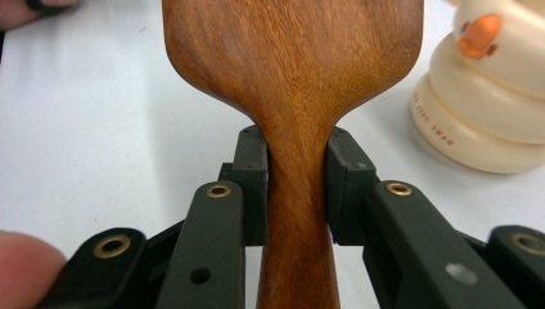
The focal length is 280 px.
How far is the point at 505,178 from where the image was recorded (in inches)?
7.82

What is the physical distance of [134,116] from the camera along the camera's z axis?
22.3 centimetres

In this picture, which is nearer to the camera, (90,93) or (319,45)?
(319,45)

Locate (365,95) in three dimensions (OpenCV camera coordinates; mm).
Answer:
(32, -20, 97)

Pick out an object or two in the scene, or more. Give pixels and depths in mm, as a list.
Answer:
- hairbrush [292, 71]: 91 mm

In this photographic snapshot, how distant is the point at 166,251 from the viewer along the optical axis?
70 millimetres

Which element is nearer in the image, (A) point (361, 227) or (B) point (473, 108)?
(A) point (361, 227)

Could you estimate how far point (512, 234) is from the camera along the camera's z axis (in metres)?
0.060

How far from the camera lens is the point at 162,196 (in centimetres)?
18.2

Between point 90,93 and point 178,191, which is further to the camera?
point 90,93

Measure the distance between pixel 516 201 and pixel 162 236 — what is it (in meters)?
0.226

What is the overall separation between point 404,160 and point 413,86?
0.290ft

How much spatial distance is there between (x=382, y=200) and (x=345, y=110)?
3.8 cm

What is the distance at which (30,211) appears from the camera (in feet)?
0.570

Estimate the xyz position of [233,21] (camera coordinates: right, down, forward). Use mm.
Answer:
(-12, -42, 89)

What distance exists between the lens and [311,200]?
0.296ft

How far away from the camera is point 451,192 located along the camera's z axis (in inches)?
7.48

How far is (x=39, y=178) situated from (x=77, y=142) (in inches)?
1.34
